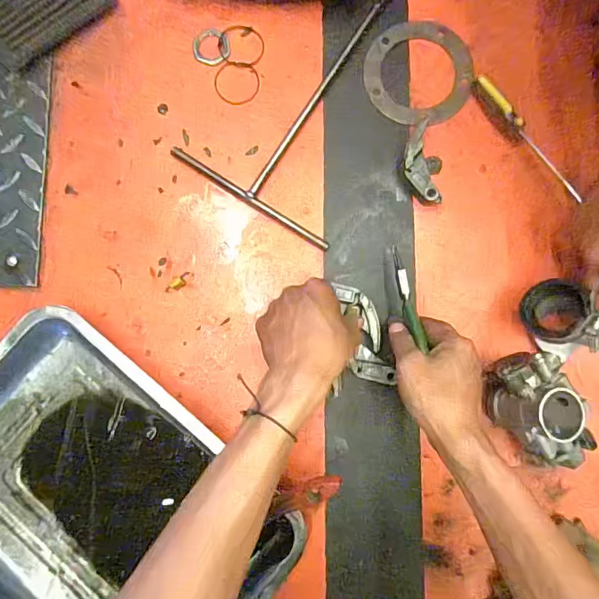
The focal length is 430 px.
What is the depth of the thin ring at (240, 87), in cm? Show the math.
Endpoints: (213, 84), (261, 84)
Actual size ≈ 5.3 cm
Size in the image = 261 − 213 = 48 px
Depth = focal length × actual size / size in the image = 430 × 5.3 / 48 = 47.5 cm
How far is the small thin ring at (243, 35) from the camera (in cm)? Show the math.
Endpoints: (243, 25), (243, 67)
Actual size ≈ 4.8 cm
Size in the image = 67 − 25 = 42 px
Depth = focal length × actual size / size in the image = 430 × 4.8 / 42 = 49.1 cm
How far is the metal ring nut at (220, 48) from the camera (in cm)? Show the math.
Endpoints: (192, 48), (230, 48)
Actual size ≈ 4.2 cm
Size in the image = 230 − 192 = 38 px
Depth = focal length × actual size / size in the image = 430 × 4.2 / 38 = 47.5 cm
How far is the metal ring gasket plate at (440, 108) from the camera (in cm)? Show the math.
Endpoints: (363, 73), (473, 73)
Actual size ≈ 12.3 cm
Size in the image = 473 − 363 = 110 px
Depth = focal length × actual size / size in the image = 430 × 12.3 / 110 = 48.1 cm
